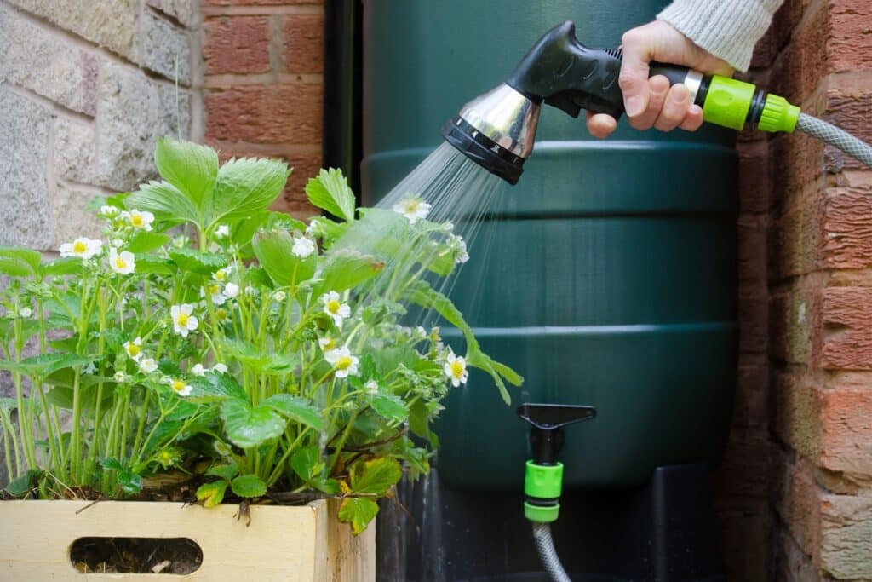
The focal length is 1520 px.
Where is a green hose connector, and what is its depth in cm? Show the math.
Location: (542, 492)
Edge pixels: (541, 521), (545, 465)
Size in pixels = √((545 − 541)² + (521 − 465)²) = 56 px
True size ≈ 4.8 cm
Distance = focal length × true size ÷ size in pixels = 1520 × 4.8 ÷ 56 = 130.3 cm
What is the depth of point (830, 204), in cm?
123.8
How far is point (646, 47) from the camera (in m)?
1.077
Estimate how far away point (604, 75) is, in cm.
109.7
